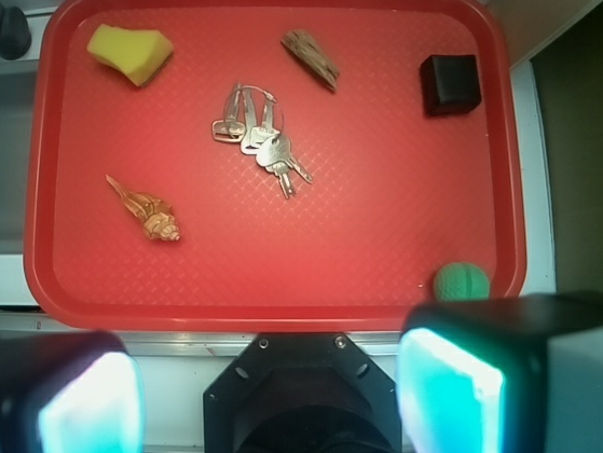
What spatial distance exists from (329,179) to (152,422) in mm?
236

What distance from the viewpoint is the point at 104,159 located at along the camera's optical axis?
0.271 m

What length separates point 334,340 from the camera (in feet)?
0.858

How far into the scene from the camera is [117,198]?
26.9 centimetres

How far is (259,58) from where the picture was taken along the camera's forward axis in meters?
0.292

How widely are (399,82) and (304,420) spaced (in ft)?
0.868

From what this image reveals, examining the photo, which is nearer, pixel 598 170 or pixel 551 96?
pixel 598 170

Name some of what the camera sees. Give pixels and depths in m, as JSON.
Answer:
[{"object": "shell", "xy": [147, 213], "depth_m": 0.241}]

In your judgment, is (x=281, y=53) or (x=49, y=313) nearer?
(x=49, y=313)

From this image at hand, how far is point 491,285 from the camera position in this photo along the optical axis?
0.955 feet

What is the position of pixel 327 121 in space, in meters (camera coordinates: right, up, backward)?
(0.021, 0.085, -0.291)

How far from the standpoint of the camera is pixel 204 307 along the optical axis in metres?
0.266

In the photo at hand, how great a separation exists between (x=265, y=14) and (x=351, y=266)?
224 mm

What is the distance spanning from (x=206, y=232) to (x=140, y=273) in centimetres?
6.0

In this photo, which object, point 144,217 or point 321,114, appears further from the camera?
point 321,114

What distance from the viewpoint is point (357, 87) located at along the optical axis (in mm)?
297

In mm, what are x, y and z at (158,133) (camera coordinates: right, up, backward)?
(-115, 75, -277)

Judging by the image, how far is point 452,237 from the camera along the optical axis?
0.292m
